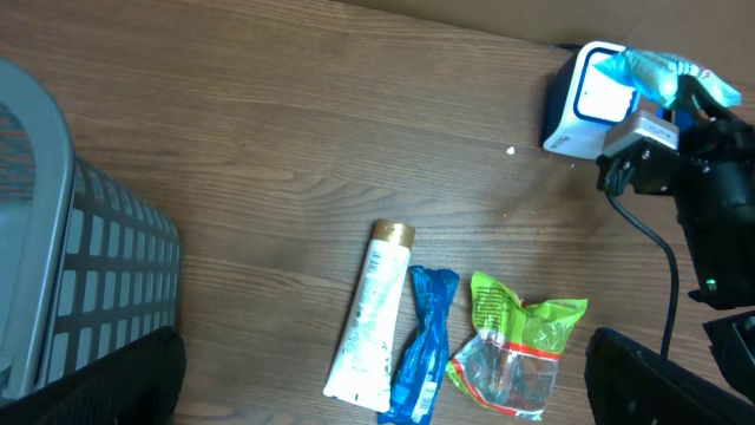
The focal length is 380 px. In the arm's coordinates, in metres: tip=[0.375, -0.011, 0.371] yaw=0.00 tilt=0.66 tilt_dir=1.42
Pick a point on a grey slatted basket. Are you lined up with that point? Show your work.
Grey slatted basket: pixel (90, 243)
Going straight down, the gripper lands at: (342, 300)
Offset right in the picture ≈ -0.168 m
Offset up in the picture ≈ 0.041 m
Picture right, in the arm's axes = (cos(yaw), sin(yaw)) = (cos(0.00), sin(0.00)) = (1.000, 0.000)
Picture up, in the arm's axes = (-sin(yaw), cos(yaw)) = (0.000, 1.000)
Move = offset right × picture right + offset up × picture up = -0.168 × (1.000, 0.000) + 0.041 × (0.000, 1.000) = (-0.168, 0.041) m
Goal = tip + move = (0.375, -0.011) + (-0.168, 0.041) = (0.207, 0.030) m
Length of the move = √((-0.168)² + 0.041²) = 0.173 m
Lined up (within 0.02 m)? 0.173 ≥ 0.02, so no
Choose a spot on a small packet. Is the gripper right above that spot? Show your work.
Small packet: pixel (501, 370)
Going straight down, the gripper lands at: (342, 300)
Offset right in the picture ≈ 0.176 m
Offset up in the picture ≈ -0.073 m
Picture right, in the arm's axes = (cos(yaw), sin(yaw)) = (cos(0.00), sin(0.00)) = (1.000, 0.000)
Picture up, in the arm's axes = (-sin(yaw), cos(yaw)) = (0.000, 1.000)
Move = offset right × picture right + offset up × picture up = 0.176 × (1.000, 0.000) + (-0.073) × (0.000, 1.000) = (0.176, -0.073) m
Goal = tip + move = (0.375, -0.011) + (0.176, -0.073) = (0.551, -0.084) m
Length of the move = √(0.176² + (-0.073)²) = 0.191 m
Lined up (within 0.02 m)? 0.191 ≥ 0.02, so no
